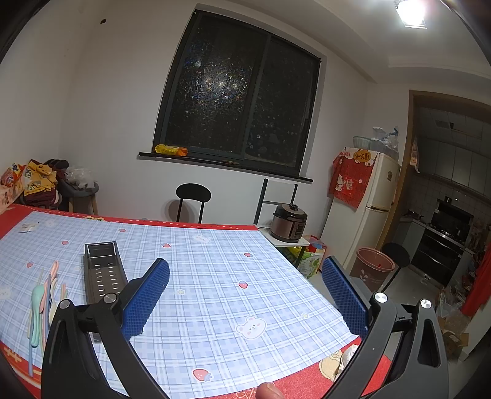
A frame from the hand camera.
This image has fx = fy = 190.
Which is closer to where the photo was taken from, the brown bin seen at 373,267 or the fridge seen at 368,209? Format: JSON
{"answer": "brown bin"}
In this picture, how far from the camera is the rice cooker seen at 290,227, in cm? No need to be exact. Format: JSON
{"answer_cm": 143}
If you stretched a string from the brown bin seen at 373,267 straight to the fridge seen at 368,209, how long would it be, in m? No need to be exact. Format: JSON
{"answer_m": 0.87}
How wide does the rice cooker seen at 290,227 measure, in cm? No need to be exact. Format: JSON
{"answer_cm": 27}
